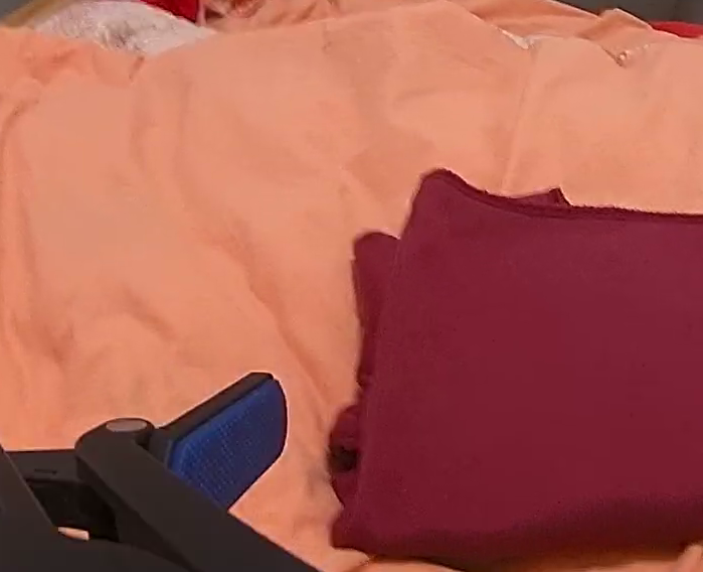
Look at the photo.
Q1. I need to know which is nearer the camera, the spot at (449,116) or the spot at (607,297). Answer in a sentence.
A1. Checking the spot at (449,116) against the spot at (607,297), the one with less depth is the spot at (607,297).

Q2. I need to know which is nearer the camera, the spot at (148,317) or the spot at (64,148). Answer in a sentence.
A2. Checking the spot at (148,317) against the spot at (64,148), the one with less depth is the spot at (148,317).

Q3. I need to know which is nearer the camera, the spot at (568,338) or the spot at (317,284). Answer in a sentence.
A3. Checking the spot at (568,338) against the spot at (317,284), the one with less depth is the spot at (568,338).

Q4. I want to know how far the spot at (317,284) is from the spot at (568,338). Answer in a sentence.
A4. Taking depth into account, the spot at (317,284) and the spot at (568,338) are 6.3 in apart.

Q5. i need the depth for the spot at (6,289)
Answer in a sentence.
A5. The spot at (6,289) appears at a camera distance of 17.3 in.

Q6. need distance the spot at (64,148) to the spot at (449,116)
Answer in a sentence.
A6. The spot at (64,148) and the spot at (449,116) sit about 12.5 in from each other.

Q7. How distant is the spot at (6,289) from the spot at (607,297)? Answer in a sentence.
A7. From the spot at (607,297) to the spot at (6,289) it is 14.5 in.

